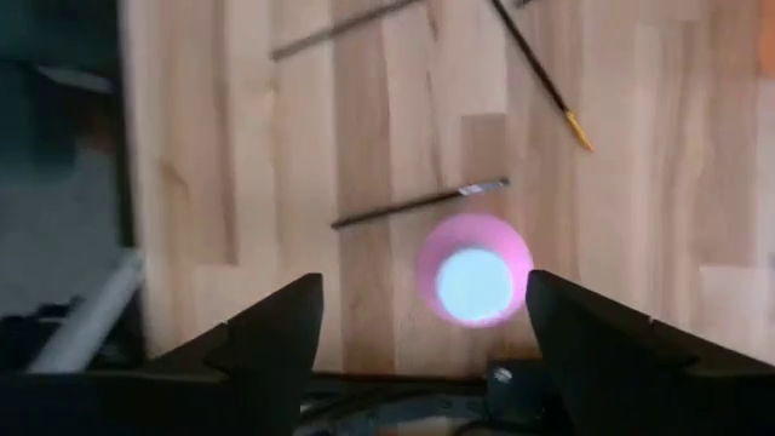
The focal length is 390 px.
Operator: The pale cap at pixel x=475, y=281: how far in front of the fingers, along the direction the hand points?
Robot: Something like 1.0 in.
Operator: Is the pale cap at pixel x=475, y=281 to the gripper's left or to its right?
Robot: Confirmed: right.
